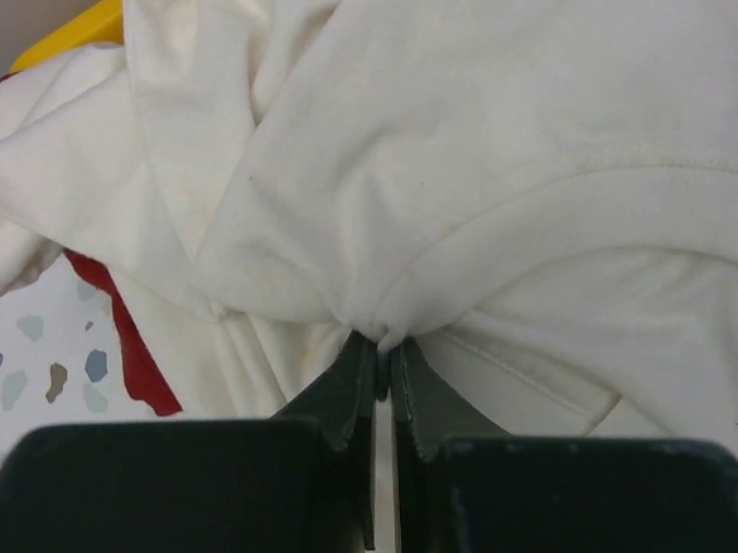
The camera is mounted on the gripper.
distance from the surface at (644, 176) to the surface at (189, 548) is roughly 5.4in
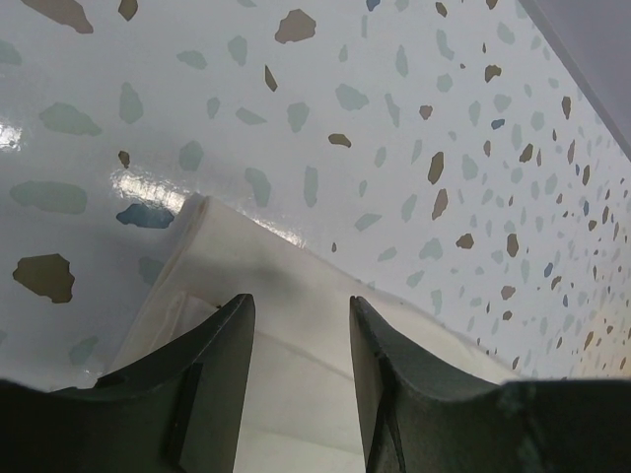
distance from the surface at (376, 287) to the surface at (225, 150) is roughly 4.4in
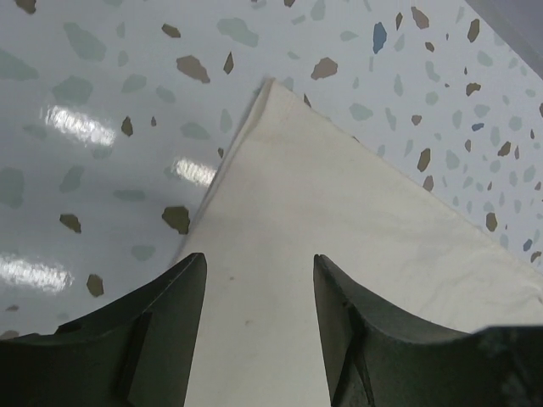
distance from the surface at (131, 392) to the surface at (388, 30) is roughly 10.5in
